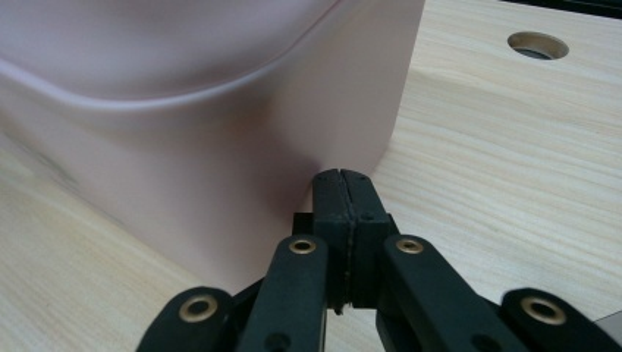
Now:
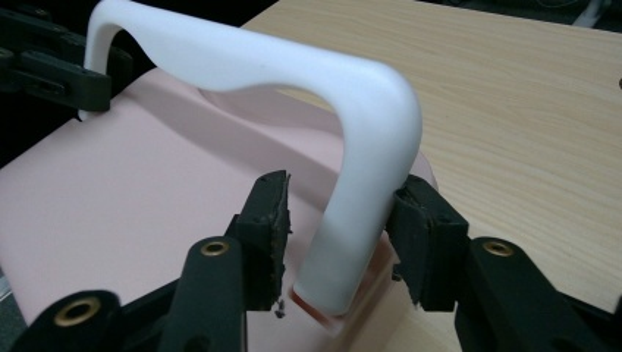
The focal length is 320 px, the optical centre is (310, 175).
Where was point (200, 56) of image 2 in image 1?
out of view
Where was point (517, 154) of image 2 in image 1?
[419, 114]
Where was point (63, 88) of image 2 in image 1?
moved
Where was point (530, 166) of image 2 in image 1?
[435, 126]
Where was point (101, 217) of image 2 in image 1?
out of view
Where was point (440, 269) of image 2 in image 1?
on the gripper
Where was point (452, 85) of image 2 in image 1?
hidden
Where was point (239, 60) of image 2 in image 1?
out of view
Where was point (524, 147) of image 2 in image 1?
[426, 106]
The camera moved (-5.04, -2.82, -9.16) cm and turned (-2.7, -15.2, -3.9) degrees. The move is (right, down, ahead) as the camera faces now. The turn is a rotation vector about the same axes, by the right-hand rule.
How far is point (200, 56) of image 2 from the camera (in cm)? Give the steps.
Match in image 1: out of view, so can't triangulate
Depth by eye ≈ 11.3 cm
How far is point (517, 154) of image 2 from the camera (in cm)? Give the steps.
Match in image 1: (419, 114)
Lens distortion: small
Without the rotation = (419, 114) rotated by (2.7, 15.2, 3.9) degrees = (533, 100)
Disparity in y = 100 − 154 = -54 px
Pixels from centre = 100 − 175 = -75 px
Depth = (focal length × move down − pixels from centre × move ahead) ÷ disparity = (320 × (-2.82) − (-75) × (-9.16)) ÷ (-54) = (-902.4 − 687) ÷ (-54) = -1589.4 ÷ (-54) = 29.4 cm
